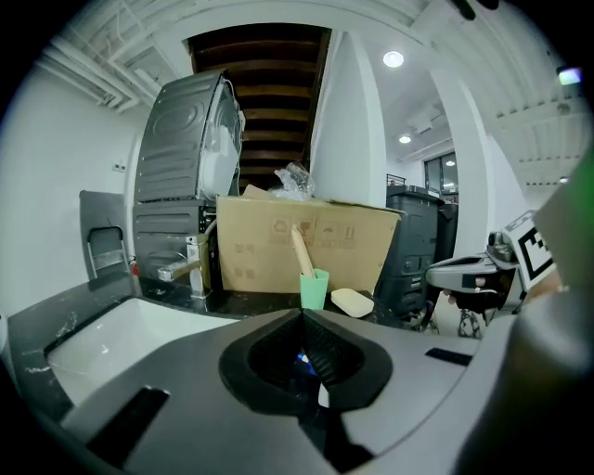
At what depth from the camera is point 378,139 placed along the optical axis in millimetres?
549

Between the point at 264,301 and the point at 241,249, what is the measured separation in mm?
151

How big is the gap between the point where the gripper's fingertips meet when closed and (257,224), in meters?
0.271

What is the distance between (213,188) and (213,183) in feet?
0.095

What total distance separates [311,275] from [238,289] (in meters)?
0.234

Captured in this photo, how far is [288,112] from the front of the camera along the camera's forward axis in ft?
4.139

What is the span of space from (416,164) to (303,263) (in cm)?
703.1

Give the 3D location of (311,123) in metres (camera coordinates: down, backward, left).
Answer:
(-1.312, -1.321, -0.142)

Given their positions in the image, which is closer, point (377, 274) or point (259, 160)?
point (377, 274)

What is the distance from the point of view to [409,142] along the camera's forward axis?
13.386 feet

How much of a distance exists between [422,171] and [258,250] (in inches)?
284.75

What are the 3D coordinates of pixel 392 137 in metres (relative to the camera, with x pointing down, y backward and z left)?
(-3.883, -4.060, -3.551)

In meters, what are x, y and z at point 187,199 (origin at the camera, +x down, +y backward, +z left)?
(-0.189, -0.553, 0.527)

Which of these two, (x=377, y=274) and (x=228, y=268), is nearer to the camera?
(x=228, y=268)

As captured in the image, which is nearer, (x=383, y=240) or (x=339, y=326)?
(x=339, y=326)

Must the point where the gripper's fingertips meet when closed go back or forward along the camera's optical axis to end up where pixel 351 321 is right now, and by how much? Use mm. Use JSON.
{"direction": "back", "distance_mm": 29}

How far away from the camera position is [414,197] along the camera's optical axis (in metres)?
0.702

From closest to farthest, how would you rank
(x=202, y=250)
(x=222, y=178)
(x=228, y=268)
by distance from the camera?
1. (x=202, y=250)
2. (x=228, y=268)
3. (x=222, y=178)

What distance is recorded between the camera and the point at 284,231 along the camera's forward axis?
345 millimetres

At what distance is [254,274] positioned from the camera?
1.234ft

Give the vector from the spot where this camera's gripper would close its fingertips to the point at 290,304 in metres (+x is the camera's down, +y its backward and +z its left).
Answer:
(0.114, -0.229, 0.030)

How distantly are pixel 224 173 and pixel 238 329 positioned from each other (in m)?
0.865

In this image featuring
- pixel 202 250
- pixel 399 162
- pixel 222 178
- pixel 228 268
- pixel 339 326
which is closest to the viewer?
pixel 339 326

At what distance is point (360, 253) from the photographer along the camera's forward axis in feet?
1.260

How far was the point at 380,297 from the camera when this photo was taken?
81.3 centimetres

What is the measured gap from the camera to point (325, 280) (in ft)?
0.971

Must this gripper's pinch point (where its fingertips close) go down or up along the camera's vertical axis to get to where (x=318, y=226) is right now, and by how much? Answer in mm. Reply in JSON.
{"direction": "up", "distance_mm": 85}
